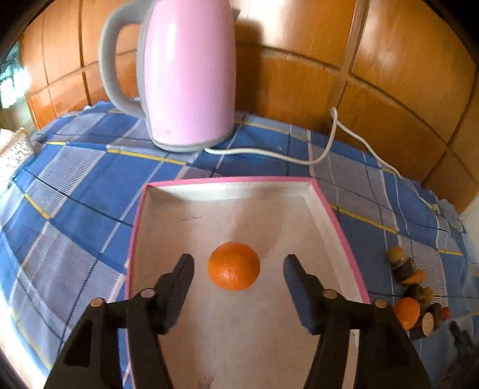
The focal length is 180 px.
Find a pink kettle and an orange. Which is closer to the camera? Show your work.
Pink kettle: pixel (192, 72), depth ~ 16.8 cm
Orange: pixel (233, 266), depth ~ 12.1 cm
Depths: 12.1 < 16.8
Closer to the camera: orange
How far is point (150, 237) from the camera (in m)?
0.156
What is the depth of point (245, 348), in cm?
11.1
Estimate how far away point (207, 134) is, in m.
0.241
